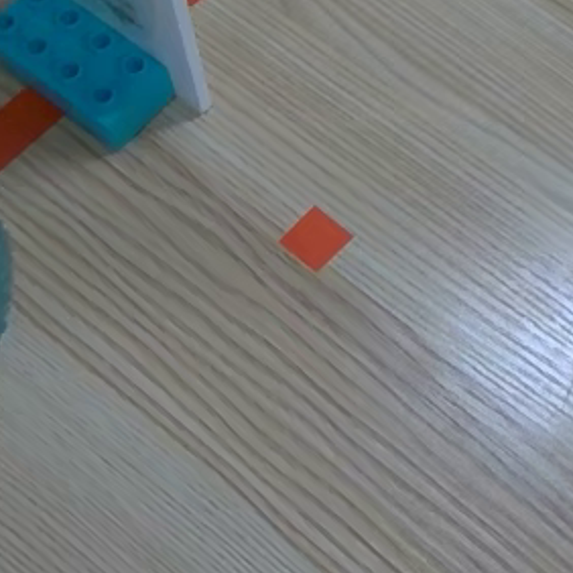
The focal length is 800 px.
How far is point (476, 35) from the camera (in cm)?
34.5
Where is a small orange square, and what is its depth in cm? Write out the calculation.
Location: (315, 238)
Endpoints: (298, 221), (334, 257)
Span in pixels = √((334 − 298)² + (257 − 221)²) = 51 px
Actual span ≈ 1.9 cm
Depth = focal length × actual span ÷ span in pixels = 800 × 1.9 ÷ 51 = 29.8 cm
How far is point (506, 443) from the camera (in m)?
0.277
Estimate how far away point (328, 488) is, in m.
0.263
